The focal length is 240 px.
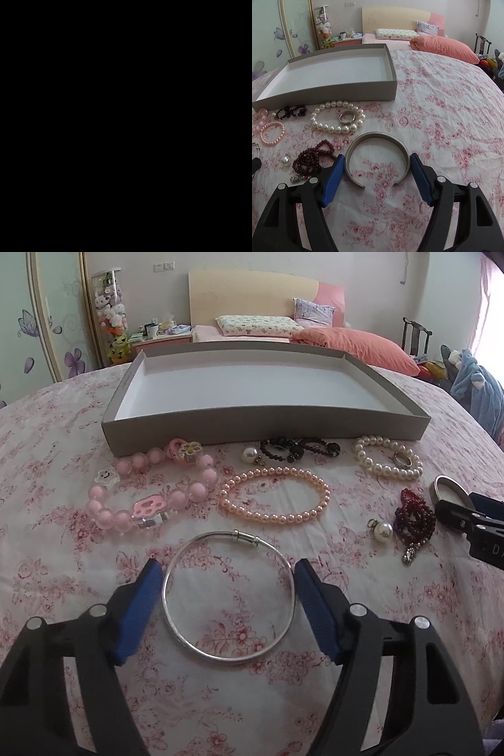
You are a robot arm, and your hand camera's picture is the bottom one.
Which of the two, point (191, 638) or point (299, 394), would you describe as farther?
point (299, 394)

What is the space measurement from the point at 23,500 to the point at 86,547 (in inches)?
3.82

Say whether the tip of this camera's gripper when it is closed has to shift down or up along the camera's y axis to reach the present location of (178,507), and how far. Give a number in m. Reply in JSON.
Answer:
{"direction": "up", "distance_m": 0.033}

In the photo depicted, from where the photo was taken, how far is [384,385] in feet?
0.860

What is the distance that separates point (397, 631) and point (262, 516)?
9.7 cm

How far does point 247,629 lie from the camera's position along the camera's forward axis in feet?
0.340

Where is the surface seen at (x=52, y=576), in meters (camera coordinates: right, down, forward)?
(-0.120, 0.045, 0.102)

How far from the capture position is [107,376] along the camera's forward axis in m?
0.282

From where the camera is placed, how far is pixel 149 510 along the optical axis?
0.131 meters

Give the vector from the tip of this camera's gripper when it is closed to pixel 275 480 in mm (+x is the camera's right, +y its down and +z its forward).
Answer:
(29, -52, 35)

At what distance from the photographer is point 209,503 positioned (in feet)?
0.486

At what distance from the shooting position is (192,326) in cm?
157.0

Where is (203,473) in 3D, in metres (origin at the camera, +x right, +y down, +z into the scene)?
(-0.031, -0.020, 0.150)

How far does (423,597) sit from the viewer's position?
117 millimetres

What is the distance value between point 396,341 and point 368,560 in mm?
3321

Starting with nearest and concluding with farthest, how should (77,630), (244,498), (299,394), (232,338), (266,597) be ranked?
1. (77,630)
2. (266,597)
3. (244,498)
4. (299,394)
5. (232,338)

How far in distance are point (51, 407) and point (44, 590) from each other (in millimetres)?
283

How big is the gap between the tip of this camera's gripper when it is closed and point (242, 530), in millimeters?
23

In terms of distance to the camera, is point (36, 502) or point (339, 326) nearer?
point (36, 502)

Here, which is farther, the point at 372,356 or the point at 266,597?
the point at 372,356

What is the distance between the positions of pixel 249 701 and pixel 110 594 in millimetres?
90

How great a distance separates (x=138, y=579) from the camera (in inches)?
3.53

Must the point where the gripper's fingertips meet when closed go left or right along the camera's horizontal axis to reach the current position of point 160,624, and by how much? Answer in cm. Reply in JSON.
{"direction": "left", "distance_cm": 3.1}

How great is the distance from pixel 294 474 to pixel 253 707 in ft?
0.481

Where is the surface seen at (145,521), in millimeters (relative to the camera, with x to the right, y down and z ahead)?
(-61, 10, 127)

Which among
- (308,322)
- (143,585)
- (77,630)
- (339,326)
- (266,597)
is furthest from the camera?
(339,326)

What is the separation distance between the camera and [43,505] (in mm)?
132
